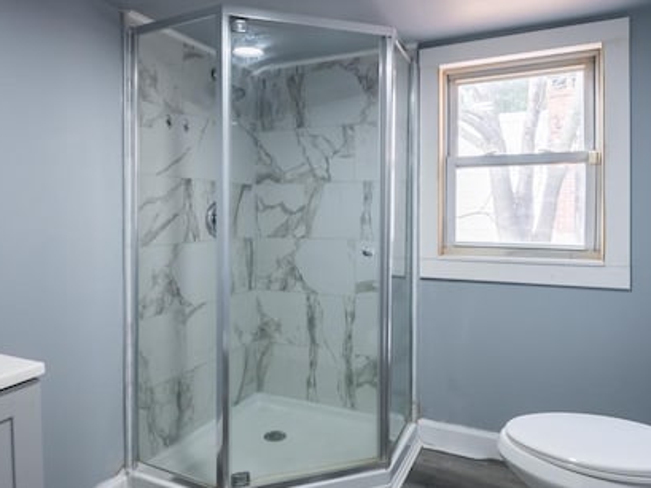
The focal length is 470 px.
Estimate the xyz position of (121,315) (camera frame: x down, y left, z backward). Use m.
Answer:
(0.30, 0.87, -2.03)

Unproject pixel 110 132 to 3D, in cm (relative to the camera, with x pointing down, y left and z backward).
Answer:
(-46, 89, -193)

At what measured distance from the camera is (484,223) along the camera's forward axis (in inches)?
94.2

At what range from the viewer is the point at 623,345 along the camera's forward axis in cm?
209

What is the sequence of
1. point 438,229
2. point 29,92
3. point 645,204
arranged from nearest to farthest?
point 29,92, point 645,204, point 438,229

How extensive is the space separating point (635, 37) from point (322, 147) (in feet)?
4.91

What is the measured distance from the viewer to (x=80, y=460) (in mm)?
1838

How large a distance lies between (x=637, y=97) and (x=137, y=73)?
214cm

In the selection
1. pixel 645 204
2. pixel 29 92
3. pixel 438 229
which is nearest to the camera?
pixel 29 92

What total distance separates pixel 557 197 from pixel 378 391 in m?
1.25

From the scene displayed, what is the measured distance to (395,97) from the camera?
218 centimetres

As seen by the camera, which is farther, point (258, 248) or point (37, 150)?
point (258, 248)

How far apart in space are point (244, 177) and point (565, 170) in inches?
60.1

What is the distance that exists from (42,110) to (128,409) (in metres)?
1.27

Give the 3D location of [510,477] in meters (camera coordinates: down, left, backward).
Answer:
(1.05, -0.83, -2.19)

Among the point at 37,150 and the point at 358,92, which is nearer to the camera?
the point at 37,150

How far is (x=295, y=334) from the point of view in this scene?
2.75m

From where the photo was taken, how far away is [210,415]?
6.91 feet

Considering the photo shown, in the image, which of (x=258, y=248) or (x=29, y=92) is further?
(x=258, y=248)

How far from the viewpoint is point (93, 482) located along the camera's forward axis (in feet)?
6.23

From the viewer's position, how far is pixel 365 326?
238 centimetres

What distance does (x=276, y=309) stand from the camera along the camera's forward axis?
2.72m

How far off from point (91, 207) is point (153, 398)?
35.4 inches
